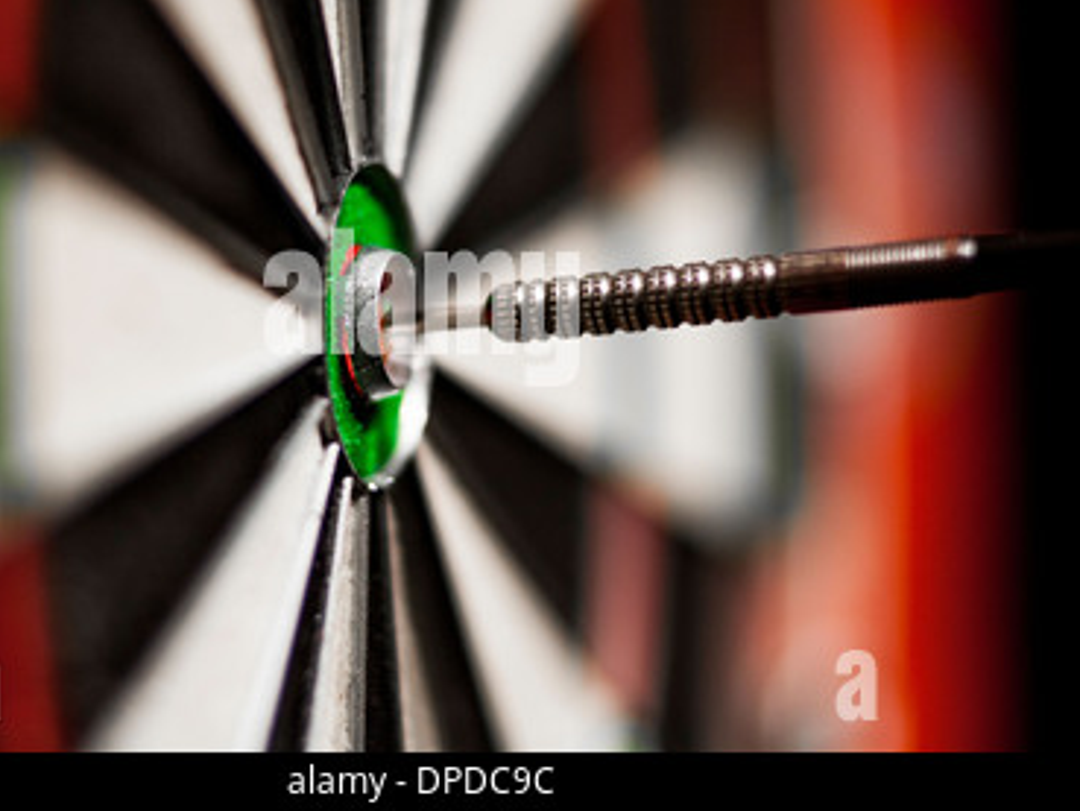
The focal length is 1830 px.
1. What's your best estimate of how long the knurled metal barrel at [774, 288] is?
6 centimetres
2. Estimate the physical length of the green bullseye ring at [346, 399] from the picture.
3 centimetres
